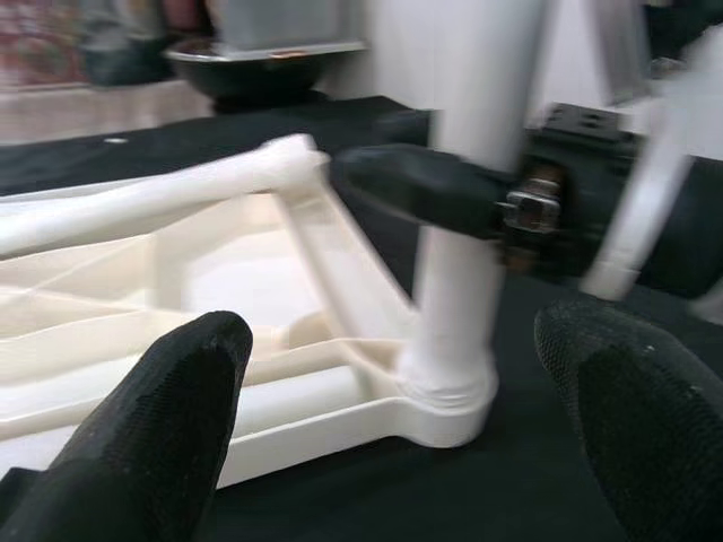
Okay, the point at column 35, row 274 versus the point at column 182, row 128: which one's closer to the camera?
point at column 35, row 274
Okay, the point at column 89, row 246 versus the point at column 506, row 145: which one's closer to the camera?
point at column 506, row 145
Okay, the point at column 336, row 31 versus the point at column 475, row 29: which one's closer to the camera?
point at column 475, row 29
Let me know the depth of the point at column 85, row 88. Measure in cm. Number only.
100.2
how far is it the point at column 336, row 31 to the point at column 89, row 246
Measure in cm. Number only.
67.2
